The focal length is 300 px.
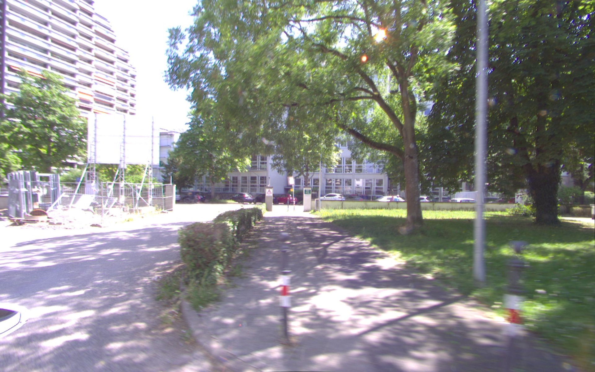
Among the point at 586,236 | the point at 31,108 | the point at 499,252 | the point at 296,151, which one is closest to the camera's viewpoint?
the point at 499,252

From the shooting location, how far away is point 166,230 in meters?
12.3

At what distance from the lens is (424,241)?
8.40 meters

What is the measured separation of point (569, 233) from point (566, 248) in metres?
4.08

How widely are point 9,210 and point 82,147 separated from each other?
30.5 feet

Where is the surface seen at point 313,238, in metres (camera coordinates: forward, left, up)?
(8.78, -0.46, -1.30)

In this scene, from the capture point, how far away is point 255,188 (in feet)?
170

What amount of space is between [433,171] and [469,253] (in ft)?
27.4

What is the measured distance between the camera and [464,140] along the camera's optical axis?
14.3m

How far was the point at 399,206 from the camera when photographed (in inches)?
974

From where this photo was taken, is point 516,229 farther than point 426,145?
No

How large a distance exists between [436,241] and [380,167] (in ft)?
140

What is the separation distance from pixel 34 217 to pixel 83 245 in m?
7.62

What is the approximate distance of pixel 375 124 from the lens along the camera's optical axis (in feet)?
45.9

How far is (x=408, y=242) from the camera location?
26.7 feet

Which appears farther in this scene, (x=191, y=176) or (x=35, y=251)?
(x=191, y=176)

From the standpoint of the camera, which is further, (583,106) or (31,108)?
(31,108)

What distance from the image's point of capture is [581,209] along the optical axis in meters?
22.8

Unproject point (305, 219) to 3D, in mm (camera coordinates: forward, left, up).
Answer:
(15752, -390, -1371)

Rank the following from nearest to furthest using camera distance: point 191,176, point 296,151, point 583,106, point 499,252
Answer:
1. point 499,252
2. point 583,106
3. point 296,151
4. point 191,176

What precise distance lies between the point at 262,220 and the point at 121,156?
43.8 ft

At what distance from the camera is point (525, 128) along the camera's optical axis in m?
17.5

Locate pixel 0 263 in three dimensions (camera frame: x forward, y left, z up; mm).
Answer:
(6558, 6414, -1497)
